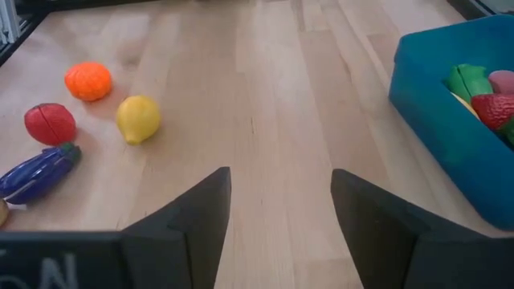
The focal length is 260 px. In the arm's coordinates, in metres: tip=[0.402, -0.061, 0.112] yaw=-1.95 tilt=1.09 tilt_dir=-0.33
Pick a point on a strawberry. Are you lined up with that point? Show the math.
Strawberry: pixel (493, 105)
Where the gripper would land if lowered vertically: (283, 271)
Offset right in the image ≈ 0.188 m
Offset up in the image ≈ 0.114 m
Image right, in the arm's axes = (cos(yaw), sin(yaw)) = (cos(-1.95), sin(-1.95)) = (-0.370, -0.929)
Image up, in the arm's axes = (-sin(yaw), cos(yaw)) = (0.929, -0.370)
Move = offset right × image right + offset up × image up = 0.188 × (-0.370, -0.929) + 0.114 × (0.929, -0.370) = (0.036, -0.217) m
Goal = tip + move = (0.402, -0.061) + (0.036, -0.217) = (0.438, -0.278) m
Length of the move = √(0.036² + (-0.217)²) = 0.220 m
Lined up (within 0.02 m)? 0.220 ≥ 0.02, so no
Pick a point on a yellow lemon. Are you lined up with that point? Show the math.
Yellow lemon: pixel (138, 116)
Where the gripper would land if lowered vertically: (283, 271)
Offset right in the image ≈ -0.138 m
Offset up in the image ≈ 0.138 m
Image right, in the arm's axes = (cos(yaw), sin(yaw)) = (cos(-1.95), sin(-1.95)) = (-0.370, -0.929)
Image up, in the arm's axes = (-sin(yaw), cos(yaw)) = (0.929, -0.370)
Move = offset right × image right + offset up × image up = -0.138 × (-0.370, -0.929) + 0.138 × (0.929, -0.370) = (0.179, 0.077) m
Goal = tip + move = (0.402, -0.061) + (0.179, 0.077) = (0.581, 0.016) m
Length of the move = √(0.179² + 0.077²) = 0.195 m
Lined up (within 0.02 m)? 0.195 ≥ 0.02, so no
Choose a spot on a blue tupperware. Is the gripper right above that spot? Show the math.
Blue tupperware: pixel (474, 156)
Where the gripper would land if lowered vertically: (283, 271)
Offset right in the image ≈ 0.156 m
Offset up in the image ≈ 0.071 m
Image right, in the arm's axes = (cos(yaw), sin(yaw)) = (cos(-1.95), sin(-1.95)) = (-0.370, -0.929)
Image up, in the arm's axes = (-sin(yaw), cos(yaw)) = (0.929, -0.370)
Move = offset right × image right + offset up × image up = 0.156 × (-0.370, -0.929) + 0.071 × (0.929, -0.370) = (0.008, -0.171) m
Goal = tip + move = (0.402, -0.061) + (0.008, -0.171) = (0.410, -0.232) m
Length of the move = √(0.008² + (-0.171)²) = 0.171 m
Lined up (within 0.02 m)? 0.171 ≥ 0.02, so no
